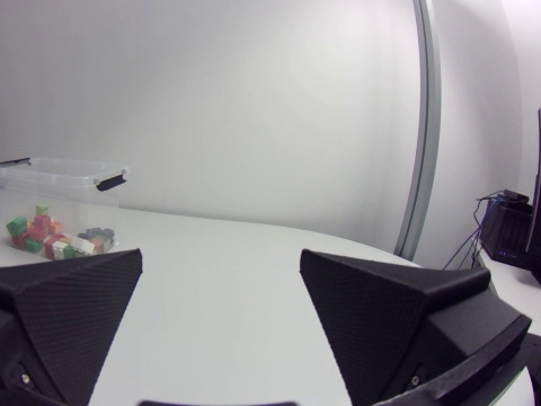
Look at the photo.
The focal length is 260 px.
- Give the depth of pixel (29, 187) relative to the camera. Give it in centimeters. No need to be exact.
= 29
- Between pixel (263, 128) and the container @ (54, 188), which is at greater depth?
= pixel (263, 128)
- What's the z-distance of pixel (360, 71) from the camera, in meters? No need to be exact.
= 0.77
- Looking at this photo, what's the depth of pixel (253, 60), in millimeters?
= 706
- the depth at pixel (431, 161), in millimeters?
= 611
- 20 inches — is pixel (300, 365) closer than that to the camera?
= Yep.
